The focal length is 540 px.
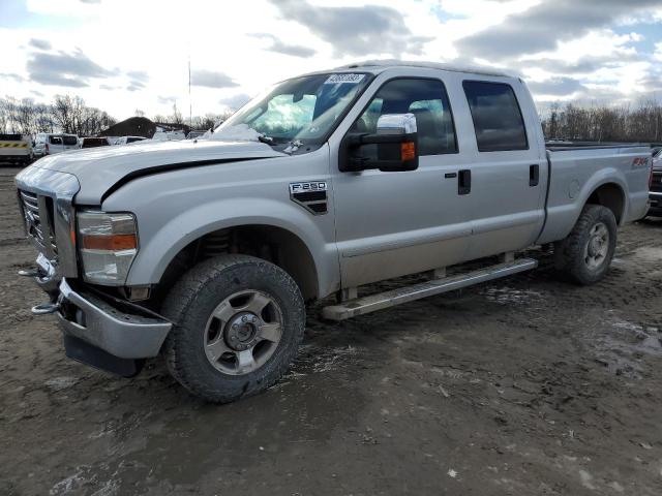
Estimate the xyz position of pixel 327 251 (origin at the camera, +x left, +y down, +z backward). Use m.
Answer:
(0.02, 0.02, -3.41)

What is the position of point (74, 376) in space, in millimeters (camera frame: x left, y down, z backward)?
(1681, 846, -3520)

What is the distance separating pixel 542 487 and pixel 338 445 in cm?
96

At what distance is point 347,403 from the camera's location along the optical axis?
3.11m

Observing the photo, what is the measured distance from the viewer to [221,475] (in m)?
2.48

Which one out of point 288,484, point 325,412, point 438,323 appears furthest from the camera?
point 438,323

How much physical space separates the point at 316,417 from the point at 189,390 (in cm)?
71

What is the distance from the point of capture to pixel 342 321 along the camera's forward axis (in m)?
4.49

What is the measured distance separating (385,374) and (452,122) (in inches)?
78.2

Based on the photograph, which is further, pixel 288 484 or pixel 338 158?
pixel 338 158

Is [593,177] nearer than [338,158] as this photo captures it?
No

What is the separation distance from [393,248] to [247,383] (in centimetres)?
137

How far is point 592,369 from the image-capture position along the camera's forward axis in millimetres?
3639

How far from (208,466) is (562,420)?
192 centimetres

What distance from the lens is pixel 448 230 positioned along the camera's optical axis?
407 cm

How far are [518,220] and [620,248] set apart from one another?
13.5 ft

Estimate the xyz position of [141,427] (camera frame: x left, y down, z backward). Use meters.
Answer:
(1.03, 0.97, -2.91)

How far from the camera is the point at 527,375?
353 centimetres

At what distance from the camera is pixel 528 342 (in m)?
4.11

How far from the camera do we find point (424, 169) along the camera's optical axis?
384 cm

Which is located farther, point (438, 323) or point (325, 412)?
point (438, 323)

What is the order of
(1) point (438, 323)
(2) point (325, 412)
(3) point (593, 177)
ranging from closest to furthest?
(2) point (325, 412)
(1) point (438, 323)
(3) point (593, 177)

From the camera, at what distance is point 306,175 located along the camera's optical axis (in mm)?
3250
